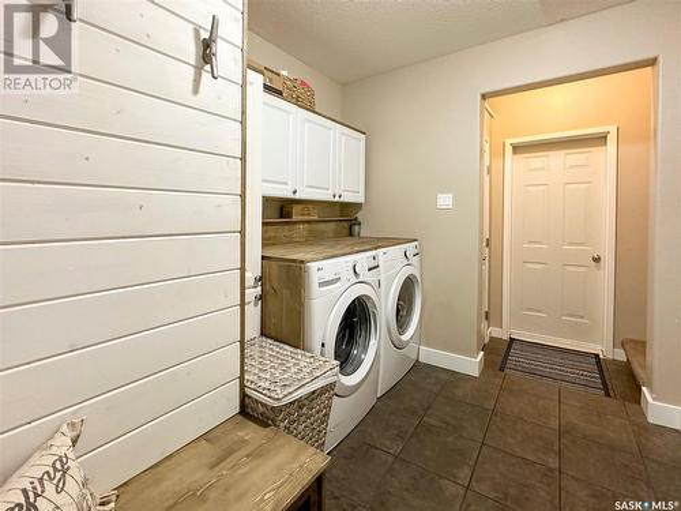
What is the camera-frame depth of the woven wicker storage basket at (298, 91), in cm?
231.1
